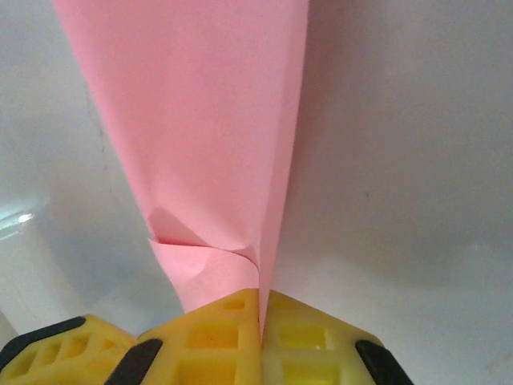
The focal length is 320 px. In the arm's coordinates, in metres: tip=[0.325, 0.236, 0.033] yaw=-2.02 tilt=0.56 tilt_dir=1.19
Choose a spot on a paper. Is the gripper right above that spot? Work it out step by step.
Paper: pixel (195, 80)
Going straight down, the gripper lands at: (290, 265)
Error right in the image ≈ -0.033 m
Error up in the image ≈ 0.059 m
Image right, in the arm's axes = (cos(yaw), sin(yaw)) = (cos(-2.02), sin(-2.02)) = (-0.434, -0.901)
Image up, in the arm's axes = (-sin(yaw), cos(yaw)) = (0.901, -0.434)
Move = error right * image right + error up * image up = -0.033 * (-0.434, -0.901) + 0.059 * (0.901, -0.434) = (0.067, 0.004) m
Goal = tip + move = (0.325, 0.236) + (0.067, 0.004) = (0.392, 0.240) m
Length of the move = sqrt(0.067^2 + 0.004^2) = 0.067 m
Lined up (within 0.02 m)? 0.067 >= 0.02, so no
